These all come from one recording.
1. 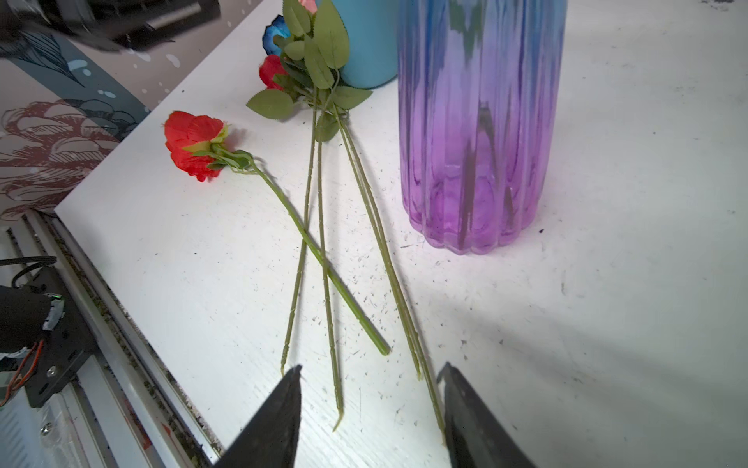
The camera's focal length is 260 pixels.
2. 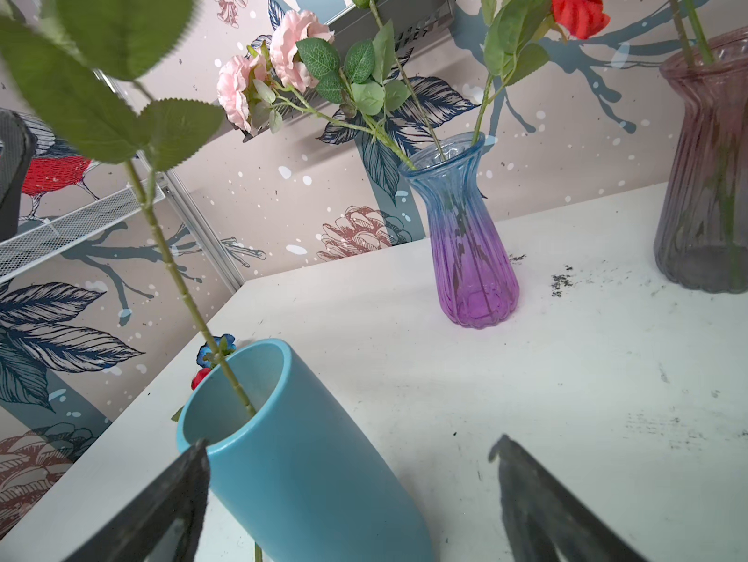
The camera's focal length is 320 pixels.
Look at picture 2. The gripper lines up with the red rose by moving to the right.
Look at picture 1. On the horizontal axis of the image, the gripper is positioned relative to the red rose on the right.
